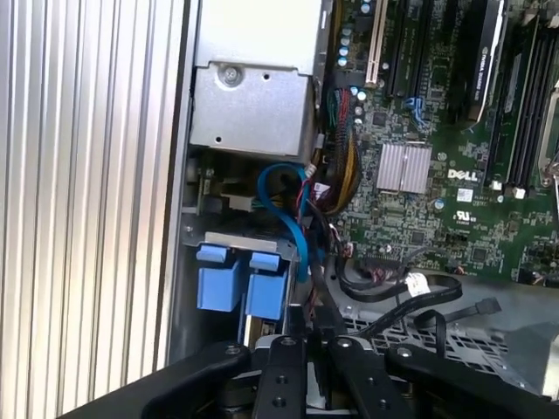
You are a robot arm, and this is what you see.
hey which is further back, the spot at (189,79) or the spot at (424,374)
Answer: Checking the spot at (189,79) against the spot at (424,374), the farther from the camera turns out to be the spot at (189,79).
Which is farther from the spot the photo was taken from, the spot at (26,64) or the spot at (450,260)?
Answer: Between the spot at (26,64) and the spot at (450,260), the greater distance from the camera belongs to the spot at (26,64).
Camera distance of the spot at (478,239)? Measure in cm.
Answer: From the lens, the spot at (478,239) is about 31.8 cm away.
